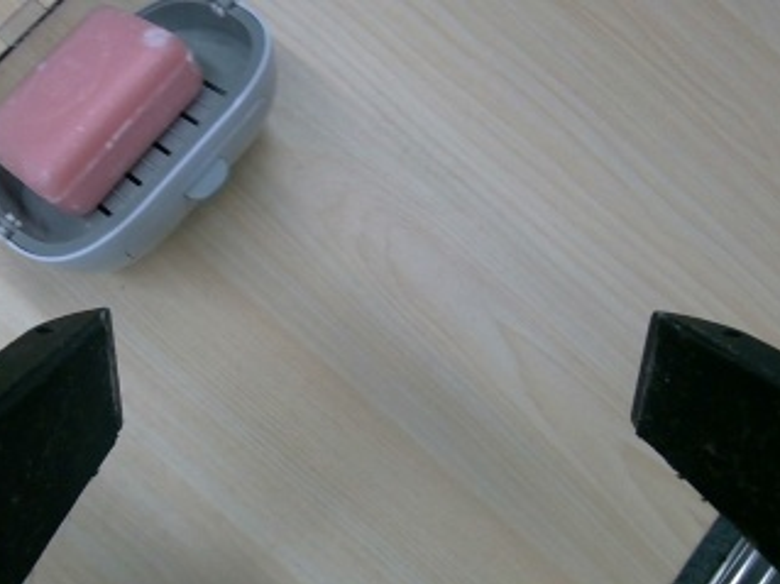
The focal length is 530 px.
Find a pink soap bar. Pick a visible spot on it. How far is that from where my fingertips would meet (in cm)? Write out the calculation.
Where the fingertips would meet: at (371, 323), depth ≈ 11.2 cm
Pink soap bar: at (99, 101), depth ≈ 18.8 cm
Forward = object depth - fingertip depth = 18.8 - 11.2 = 7.6 cm
Right of the fingertips ≈ -9.1 cm
Down from the fingertips ≈ -7.5 cm
Total distance = sqrt(forward^2 + right^2 + down^2) = sqrt(7.6^2 + (-9.1)^2 + (-7.5)^2) = 14.0 cm
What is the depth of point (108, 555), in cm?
22.9
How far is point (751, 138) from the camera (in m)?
0.281
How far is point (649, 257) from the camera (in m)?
0.267
